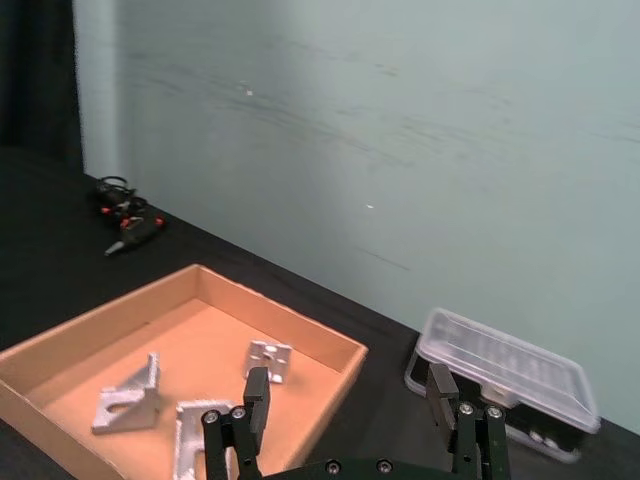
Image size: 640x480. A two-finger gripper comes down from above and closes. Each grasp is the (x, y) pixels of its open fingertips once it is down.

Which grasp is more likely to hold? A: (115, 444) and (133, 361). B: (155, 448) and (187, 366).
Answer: A

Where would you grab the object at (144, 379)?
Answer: [[121, 449], [145, 358]]

